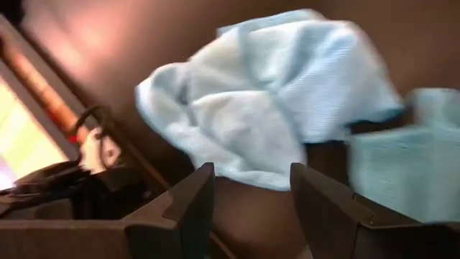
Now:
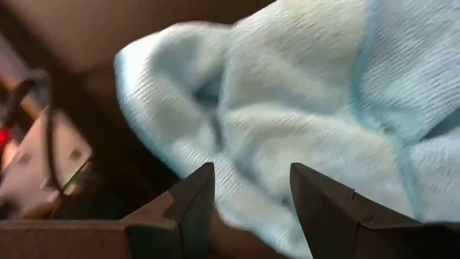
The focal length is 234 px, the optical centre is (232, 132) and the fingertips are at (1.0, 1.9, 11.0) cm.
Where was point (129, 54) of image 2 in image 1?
[141, 86]
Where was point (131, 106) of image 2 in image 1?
[145, 111]
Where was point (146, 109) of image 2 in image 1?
[153, 112]
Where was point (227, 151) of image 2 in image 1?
[197, 125]
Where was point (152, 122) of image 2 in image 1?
[156, 118]
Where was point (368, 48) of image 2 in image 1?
[247, 54]
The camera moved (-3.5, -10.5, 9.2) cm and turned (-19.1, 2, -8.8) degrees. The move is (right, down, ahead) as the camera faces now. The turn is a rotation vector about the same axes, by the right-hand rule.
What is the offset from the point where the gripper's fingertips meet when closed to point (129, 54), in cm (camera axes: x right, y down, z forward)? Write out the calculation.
In image 1: (141, 86)
Lens distortion: small
Without the rotation = (141, 86) rotated by (19.1, -2, 8.8) degrees = (133, -23)
Parallax in y = -23 - 54 = -77 px
Pixels from centre = -23 - 132 = -155 px
Depth = (focal length * move down - pixels from centre * move ahead) / parallax = (234 * (-10.5) - (-155) * 9.2) / (-77) = (-2457 - (-1426)) / (-77) = -1031 / (-77) = 13.4 cm
Right of the camera = (x - centre x) * depth / focal length = (129 - 232) * 13.4 / 234 = -5.9 cm
Down from the camera = (y - centre y) * depth / focal length = (54 - 132) * 13.4 / 234 = -4.5 cm
Offset = (right, down, depth) - fingertips = (-5.9, -4.5, 13.4) - (1.0, 1.9, 11.0) = (-6.9, -6.4, 2.4) cm
Would the fingertips close on that exact spot? no
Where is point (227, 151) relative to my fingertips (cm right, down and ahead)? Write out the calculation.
In image 1: (197, 125)
Lens distortion: small
Without the rotation = (197, 125) rotated by (19.1, -2, 8.8) degrees = (194, 36)
Parallax in y = 36 - 151 = -115 px
Pixels from centre = 36 - 132 = -96 px
Depth = (focal length * move down - pixels from centre * move ahead) / parallax = (234 * (-10.5) - (-96) * 9.2) / (-115) = (-2457 - (-883.2)) / (-115) = -1573.8 / (-115) = 13.7 cm
Right of the camera = (x - centre x) * depth / focal length = (227 - 232) * 13.7 / 234 = -0.3 cm
Down from the camera = (y - centre y) * depth / focal length = (151 - 132) * 13.7 / 234 = 1.1 cm
Offset = (right, down, depth) - fingertips = (-0.3, 1.1, 13.7) - (1.0, 1.9, 11.0) = (-1.3, -0.8, 2.7) cm
Would the fingertips close on that exact spot? no
